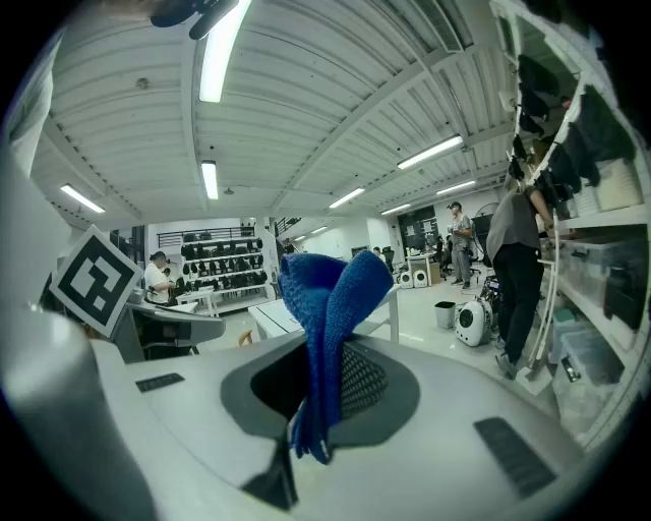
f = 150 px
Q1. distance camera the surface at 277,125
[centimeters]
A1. 159.8 centimeters or so.

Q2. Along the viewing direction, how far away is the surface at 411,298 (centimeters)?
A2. Somewhere near 270.8 centimeters.

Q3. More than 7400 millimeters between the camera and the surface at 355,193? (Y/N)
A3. N

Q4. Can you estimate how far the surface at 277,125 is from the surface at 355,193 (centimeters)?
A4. Somewhere around 209.0 centimeters.

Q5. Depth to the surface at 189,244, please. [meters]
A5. 2.780 meters, roughly.

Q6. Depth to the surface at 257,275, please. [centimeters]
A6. Estimated at 361.6 centimeters.

